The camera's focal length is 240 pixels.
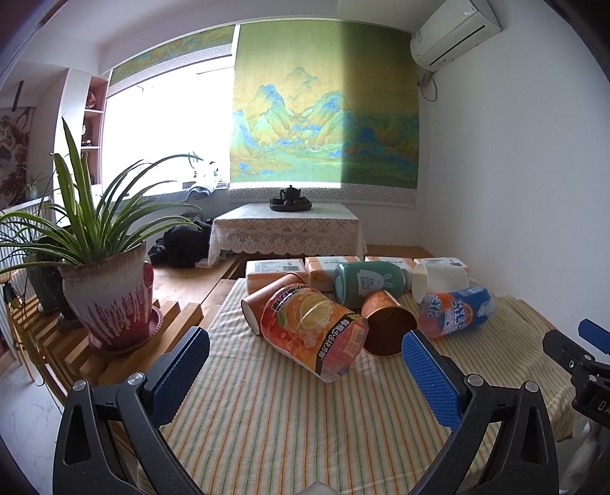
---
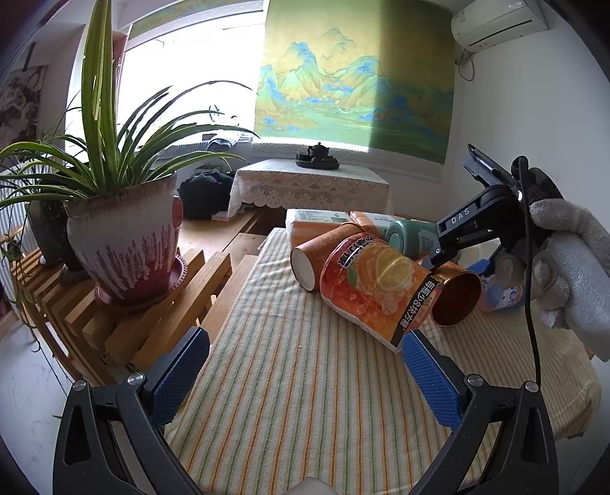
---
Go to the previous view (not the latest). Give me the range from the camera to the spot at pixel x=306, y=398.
about 21.1 cm
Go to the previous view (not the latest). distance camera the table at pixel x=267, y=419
about 18.3 cm
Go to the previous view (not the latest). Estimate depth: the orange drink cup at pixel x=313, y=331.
about 21.3 cm
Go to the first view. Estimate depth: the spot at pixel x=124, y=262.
about 23.3 cm
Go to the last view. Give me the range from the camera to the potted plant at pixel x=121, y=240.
about 17.4 cm
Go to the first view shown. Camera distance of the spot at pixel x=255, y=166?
about 163.9 cm
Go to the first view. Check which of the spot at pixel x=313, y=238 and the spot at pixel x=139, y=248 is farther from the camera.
the spot at pixel x=313, y=238
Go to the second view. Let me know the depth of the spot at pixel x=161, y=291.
about 25.5 cm
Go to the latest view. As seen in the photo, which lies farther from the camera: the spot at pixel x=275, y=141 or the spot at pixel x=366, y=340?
the spot at pixel x=275, y=141
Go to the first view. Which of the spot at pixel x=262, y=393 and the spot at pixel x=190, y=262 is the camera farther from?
the spot at pixel x=190, y=262
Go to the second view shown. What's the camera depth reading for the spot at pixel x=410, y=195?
about 164.5 cm
